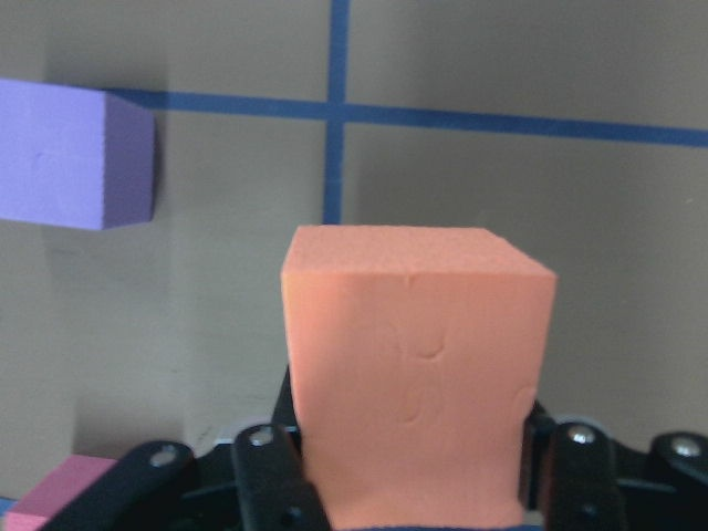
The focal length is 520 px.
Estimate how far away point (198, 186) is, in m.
0.280
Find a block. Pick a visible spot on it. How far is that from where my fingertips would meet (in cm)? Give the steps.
Where the fingertips would meet: at (400, 389), depth ~ 15.9 cm
Block: at (416, 325), depth ~ 10.8 cm
Ahead = object depth - fingertip depth = 10.8 - 15.9 = -5.1 cm
Right of the fingertips ~ 0.0 cm
Down from the fingertips ~ -2.6 cm
Distance = sqrt(ahead**2 + right**2 + down**2) = sqrt((-5.1)**2 + 0.0**2 + (-2.6)**2) = 5.7 cm
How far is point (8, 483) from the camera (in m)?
0.294
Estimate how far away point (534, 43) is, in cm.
27.7
